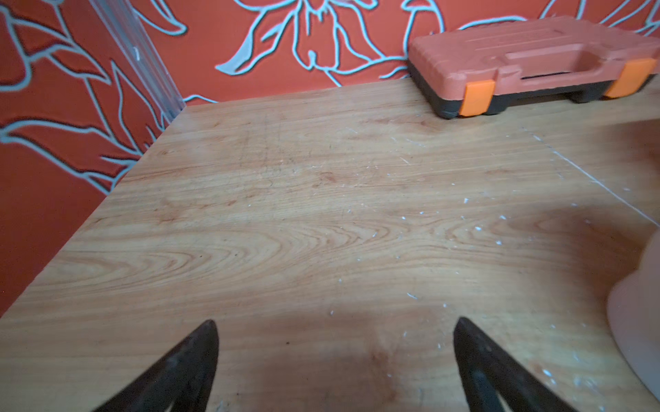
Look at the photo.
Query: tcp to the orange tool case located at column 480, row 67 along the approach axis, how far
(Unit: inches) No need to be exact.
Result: About 10 inches.
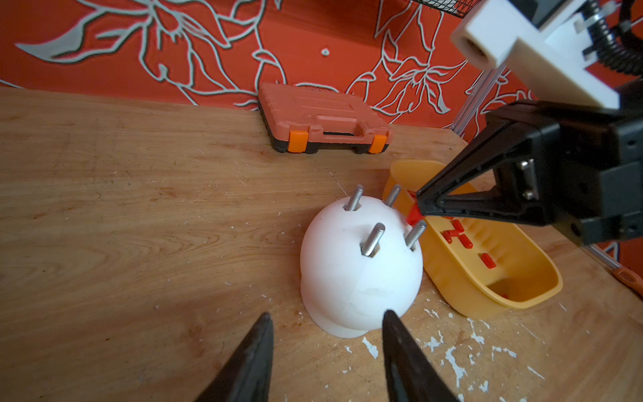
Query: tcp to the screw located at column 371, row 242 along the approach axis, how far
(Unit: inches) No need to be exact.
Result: About 3 inches.
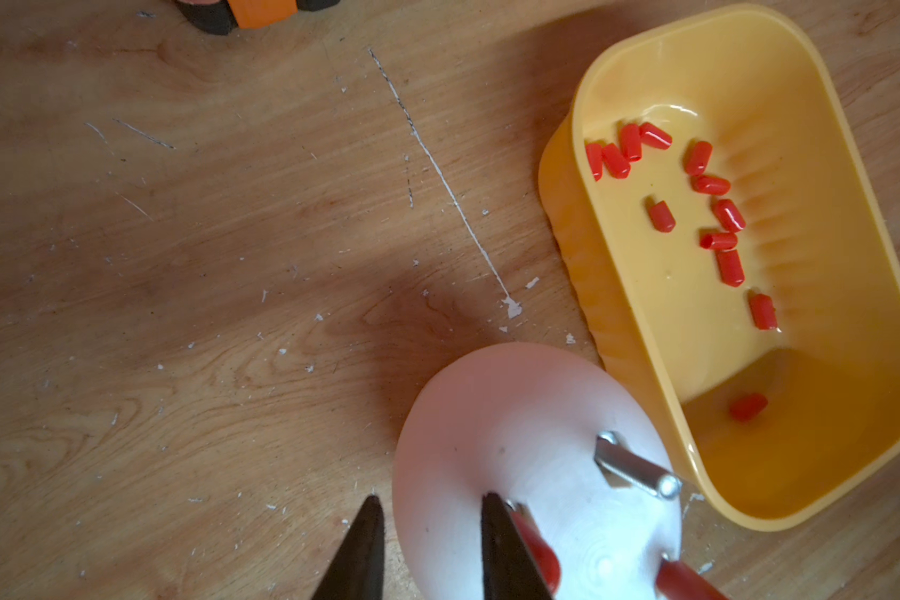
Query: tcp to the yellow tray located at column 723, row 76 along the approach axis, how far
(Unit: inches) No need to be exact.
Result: About 8 inches.
